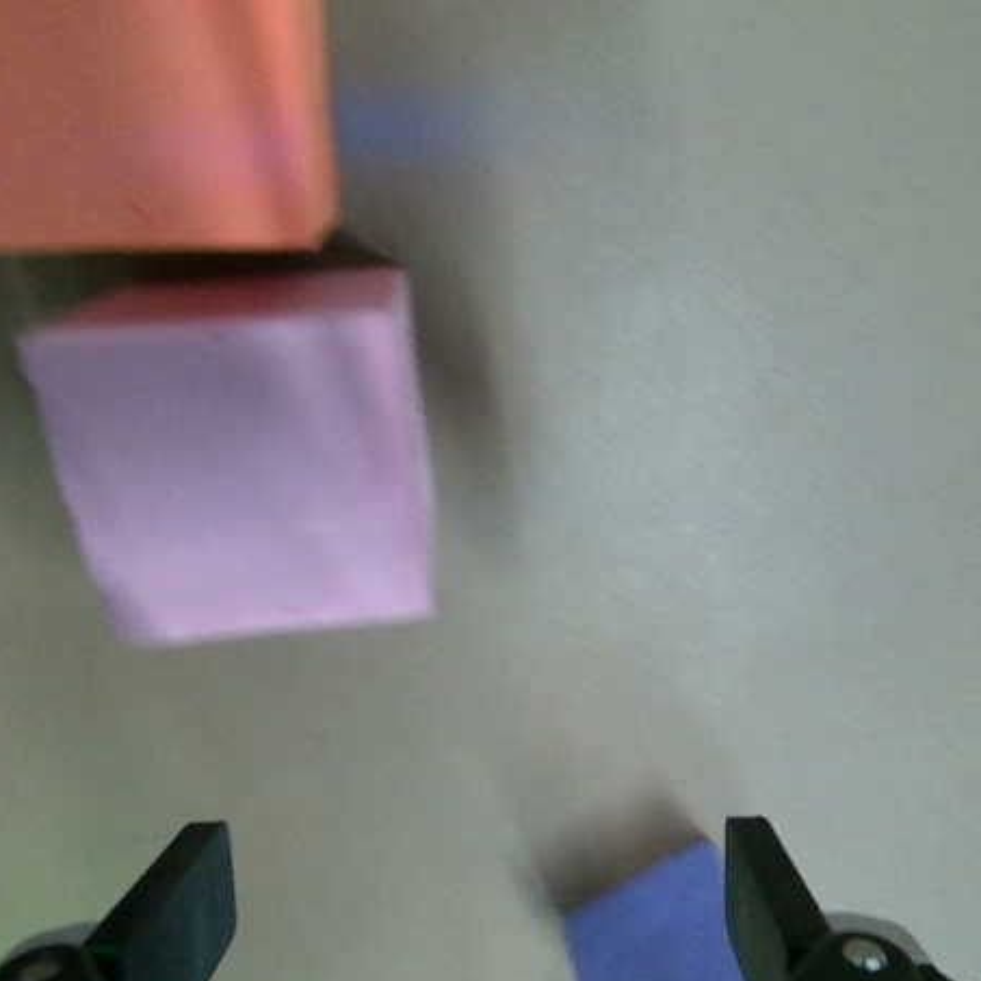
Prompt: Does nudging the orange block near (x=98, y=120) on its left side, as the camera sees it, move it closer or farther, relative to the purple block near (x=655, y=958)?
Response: closer

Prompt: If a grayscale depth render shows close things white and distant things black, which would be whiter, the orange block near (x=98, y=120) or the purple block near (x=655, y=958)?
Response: the orange block

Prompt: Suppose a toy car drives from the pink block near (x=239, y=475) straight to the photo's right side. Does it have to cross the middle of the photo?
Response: yes

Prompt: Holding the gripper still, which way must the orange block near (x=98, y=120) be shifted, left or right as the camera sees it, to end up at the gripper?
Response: right

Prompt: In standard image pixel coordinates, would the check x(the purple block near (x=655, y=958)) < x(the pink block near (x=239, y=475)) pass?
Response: no

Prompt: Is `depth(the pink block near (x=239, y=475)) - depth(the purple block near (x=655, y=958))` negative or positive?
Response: negative

